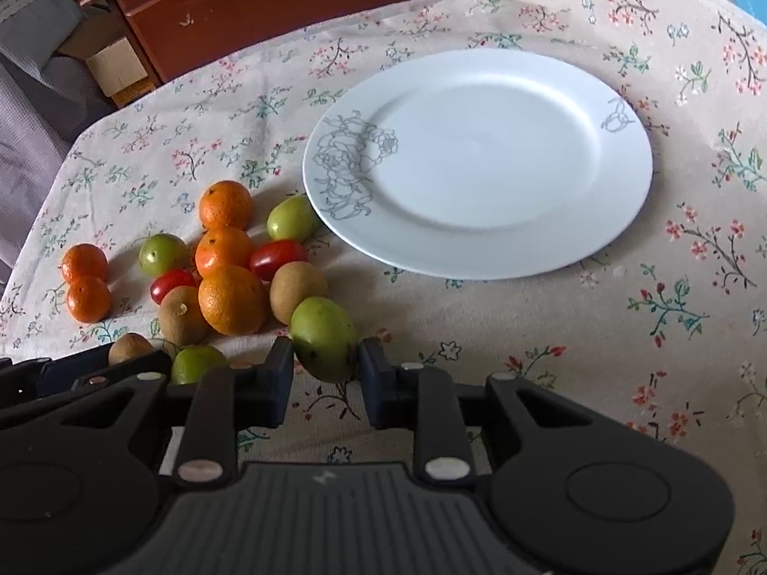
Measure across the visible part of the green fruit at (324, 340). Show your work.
Physical span: about 3.5 cm
Endpoints: (310, 297), (339, 382)
Span in the image = sqrt((339 - 310)^2 + (382 - 297)^2) = 90 px
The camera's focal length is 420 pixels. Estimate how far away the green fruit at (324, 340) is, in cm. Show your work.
Distance = focal length * physical span / span in the image = 420 * 3.5 / 90 = 16.3 cm
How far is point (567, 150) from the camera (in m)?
0.20
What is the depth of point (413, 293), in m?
0.19
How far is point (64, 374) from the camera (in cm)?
16.9
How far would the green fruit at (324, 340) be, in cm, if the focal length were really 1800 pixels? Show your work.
Distance = focal length * physical span / span in the image = 1800 * 3.5 / 90 = 70.0 cm
